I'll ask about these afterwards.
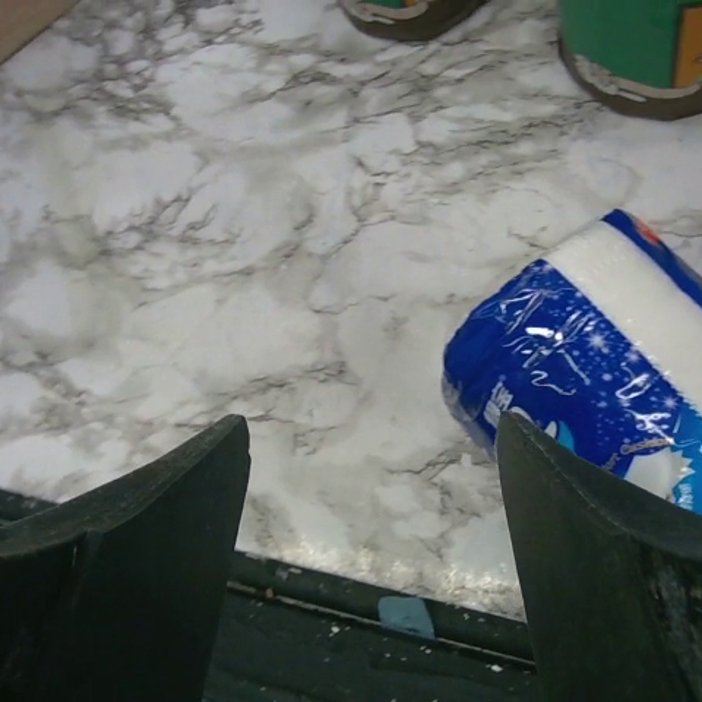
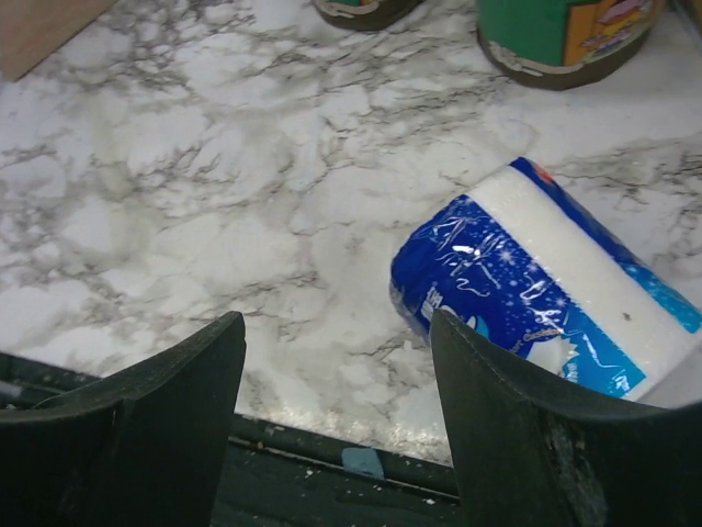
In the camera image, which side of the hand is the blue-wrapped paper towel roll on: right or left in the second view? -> right
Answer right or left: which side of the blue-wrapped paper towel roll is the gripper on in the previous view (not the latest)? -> left
